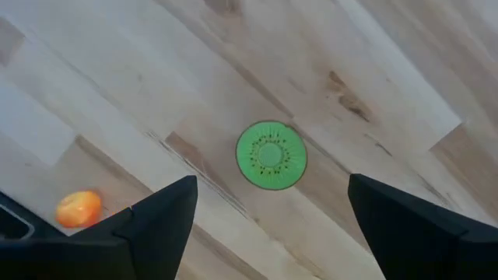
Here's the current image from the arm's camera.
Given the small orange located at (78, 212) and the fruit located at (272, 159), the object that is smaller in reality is the small orange.
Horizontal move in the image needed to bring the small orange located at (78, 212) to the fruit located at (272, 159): right.
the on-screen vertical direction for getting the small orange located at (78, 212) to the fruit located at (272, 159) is up
